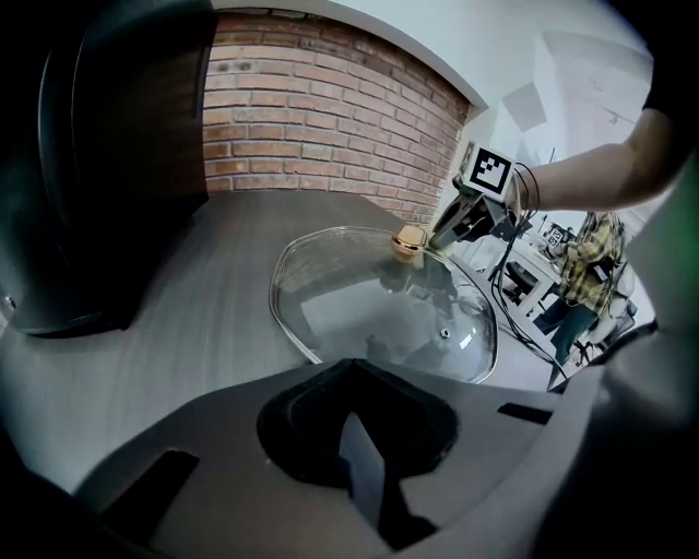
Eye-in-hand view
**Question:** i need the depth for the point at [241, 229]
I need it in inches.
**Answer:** 10.6 in

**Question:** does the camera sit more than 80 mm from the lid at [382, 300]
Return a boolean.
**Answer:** true

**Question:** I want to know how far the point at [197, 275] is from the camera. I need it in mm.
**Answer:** 164 mm

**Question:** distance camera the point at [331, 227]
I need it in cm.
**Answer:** 33.2 cm

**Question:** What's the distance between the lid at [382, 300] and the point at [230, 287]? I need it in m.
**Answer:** 0.175 m

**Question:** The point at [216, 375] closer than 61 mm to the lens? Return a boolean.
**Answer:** false

